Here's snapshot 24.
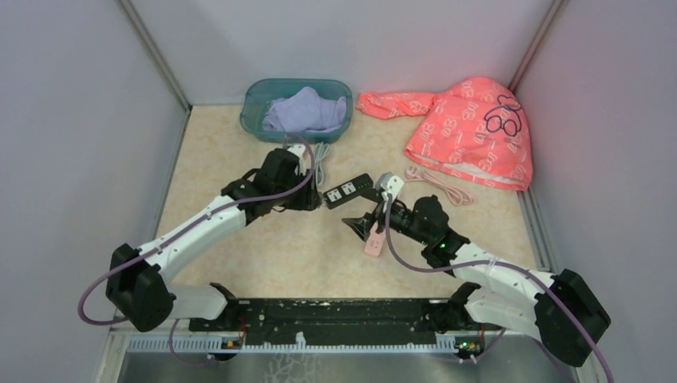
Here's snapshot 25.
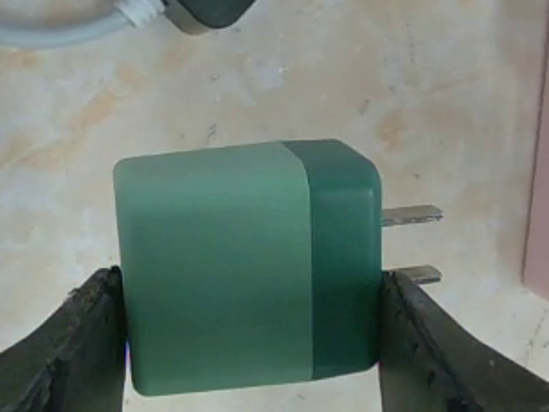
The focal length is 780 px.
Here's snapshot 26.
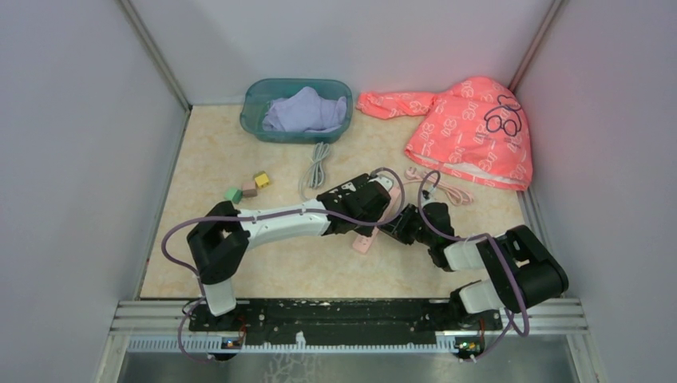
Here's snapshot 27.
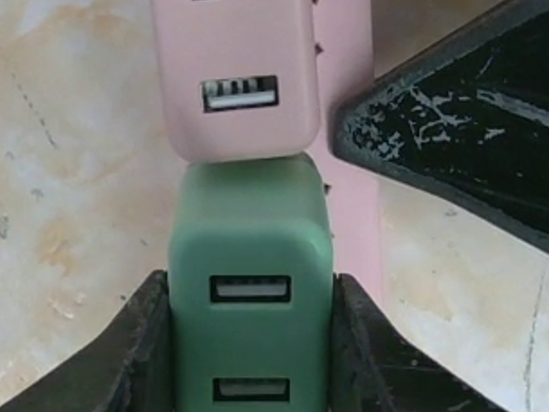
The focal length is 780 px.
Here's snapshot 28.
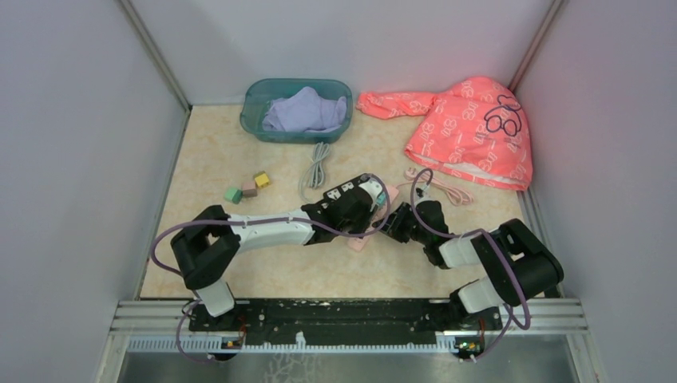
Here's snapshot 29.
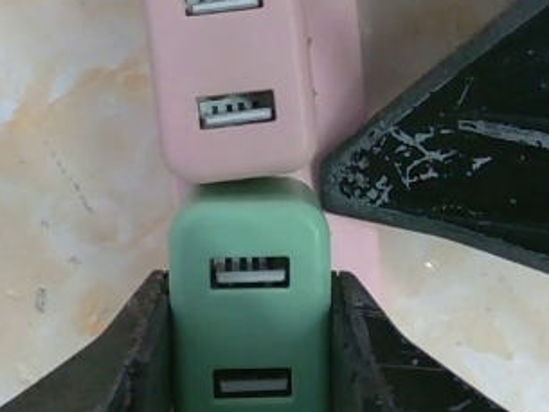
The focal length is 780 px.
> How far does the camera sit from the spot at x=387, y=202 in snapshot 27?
~21 cm.
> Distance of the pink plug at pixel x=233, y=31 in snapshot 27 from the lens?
~12 cm.
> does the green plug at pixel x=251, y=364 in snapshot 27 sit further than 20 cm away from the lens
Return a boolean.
False
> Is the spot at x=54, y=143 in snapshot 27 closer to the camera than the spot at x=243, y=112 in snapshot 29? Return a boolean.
False
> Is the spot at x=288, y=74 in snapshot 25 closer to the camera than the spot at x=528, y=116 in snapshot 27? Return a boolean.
False
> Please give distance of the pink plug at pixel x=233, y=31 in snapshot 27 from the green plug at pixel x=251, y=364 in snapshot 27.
~5 cm.
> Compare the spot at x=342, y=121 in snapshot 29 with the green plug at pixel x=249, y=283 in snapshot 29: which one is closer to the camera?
The green plug at pixel x=249, y=283 in snapshot 29.
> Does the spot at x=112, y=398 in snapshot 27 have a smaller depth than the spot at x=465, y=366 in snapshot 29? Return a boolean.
True
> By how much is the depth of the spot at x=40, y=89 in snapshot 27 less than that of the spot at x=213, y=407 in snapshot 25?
11 cm.
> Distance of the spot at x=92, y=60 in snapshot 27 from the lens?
~19 cm.
